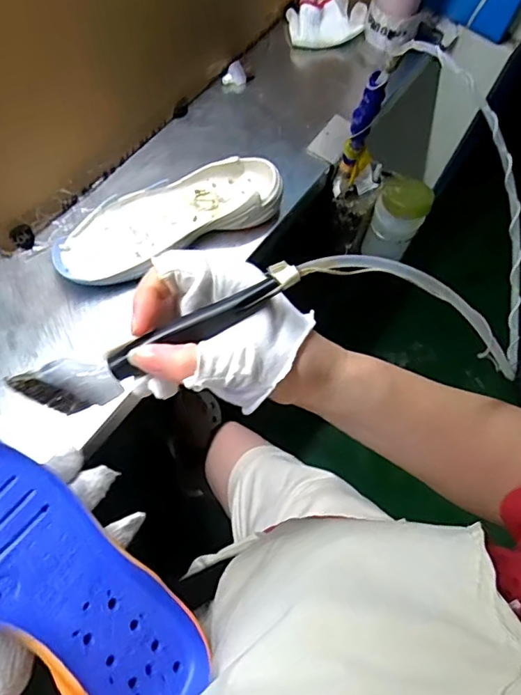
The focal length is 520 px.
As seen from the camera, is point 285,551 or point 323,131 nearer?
point 285,551

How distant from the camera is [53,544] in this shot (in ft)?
1.060

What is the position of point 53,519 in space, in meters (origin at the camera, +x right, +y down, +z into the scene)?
(-0.131, 0.109, 0.329)

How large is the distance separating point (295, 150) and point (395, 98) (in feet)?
0.761

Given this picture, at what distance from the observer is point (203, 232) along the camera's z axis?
2.062ft

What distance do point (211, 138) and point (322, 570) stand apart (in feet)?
2.043

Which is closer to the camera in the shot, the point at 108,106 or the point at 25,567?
the point at 25,567

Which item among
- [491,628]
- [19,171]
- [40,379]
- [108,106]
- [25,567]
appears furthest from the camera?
[108,106]

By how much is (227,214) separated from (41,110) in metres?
0.229

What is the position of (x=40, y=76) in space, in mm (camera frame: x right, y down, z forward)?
(-232, -285, 545)

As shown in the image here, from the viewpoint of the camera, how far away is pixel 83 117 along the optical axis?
60.9 centimetres

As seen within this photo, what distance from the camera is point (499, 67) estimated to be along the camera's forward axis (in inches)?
35.62

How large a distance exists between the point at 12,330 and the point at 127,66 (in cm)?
34.9

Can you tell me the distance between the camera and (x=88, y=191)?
2.148 feet

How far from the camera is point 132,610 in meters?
0.335

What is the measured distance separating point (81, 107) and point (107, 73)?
0.179 ft

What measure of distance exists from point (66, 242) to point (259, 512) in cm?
39.6

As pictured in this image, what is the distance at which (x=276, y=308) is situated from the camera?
0.286 meters

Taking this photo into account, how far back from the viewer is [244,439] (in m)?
0.743

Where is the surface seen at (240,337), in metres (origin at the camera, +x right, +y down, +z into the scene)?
(-0.010, -0.005, 0.270)

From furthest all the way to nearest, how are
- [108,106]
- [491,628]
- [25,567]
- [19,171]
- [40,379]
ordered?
[108,106] > [19,171] > [25,567] > [40,379] > [491,628]

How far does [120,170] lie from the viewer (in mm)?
680
